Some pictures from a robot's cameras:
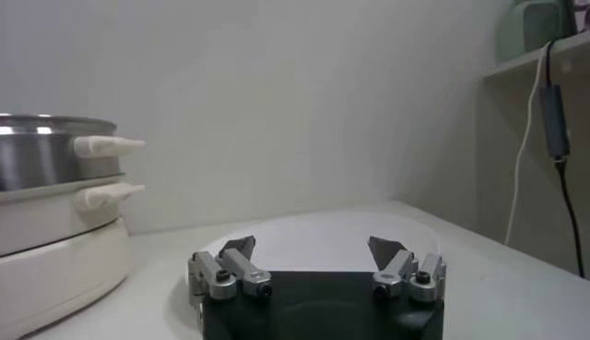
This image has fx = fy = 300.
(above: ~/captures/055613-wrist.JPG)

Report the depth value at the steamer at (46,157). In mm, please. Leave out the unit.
309

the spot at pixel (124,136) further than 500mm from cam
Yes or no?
Yes

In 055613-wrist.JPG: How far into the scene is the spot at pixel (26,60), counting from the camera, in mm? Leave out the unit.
652

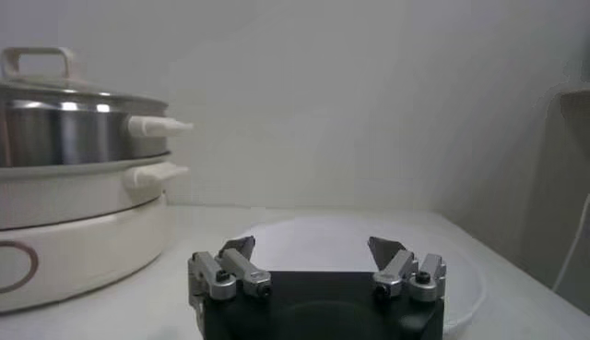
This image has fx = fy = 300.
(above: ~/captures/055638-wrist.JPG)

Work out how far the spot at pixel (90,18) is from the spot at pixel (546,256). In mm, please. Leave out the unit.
1208

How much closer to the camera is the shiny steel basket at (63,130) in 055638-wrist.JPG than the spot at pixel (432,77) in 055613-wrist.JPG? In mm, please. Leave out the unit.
440

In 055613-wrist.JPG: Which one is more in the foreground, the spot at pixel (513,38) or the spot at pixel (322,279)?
spot at pixel (322,279)

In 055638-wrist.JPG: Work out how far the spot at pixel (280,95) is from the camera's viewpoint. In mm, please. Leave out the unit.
681

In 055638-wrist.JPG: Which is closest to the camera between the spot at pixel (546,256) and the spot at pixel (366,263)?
spot at pixel (366,263)

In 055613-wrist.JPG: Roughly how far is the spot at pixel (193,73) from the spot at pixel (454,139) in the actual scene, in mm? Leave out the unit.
652

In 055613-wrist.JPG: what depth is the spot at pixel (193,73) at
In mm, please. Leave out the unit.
680

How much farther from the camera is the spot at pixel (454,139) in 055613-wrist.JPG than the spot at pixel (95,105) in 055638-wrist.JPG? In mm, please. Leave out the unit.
445

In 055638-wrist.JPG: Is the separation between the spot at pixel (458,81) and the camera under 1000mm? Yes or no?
Yes

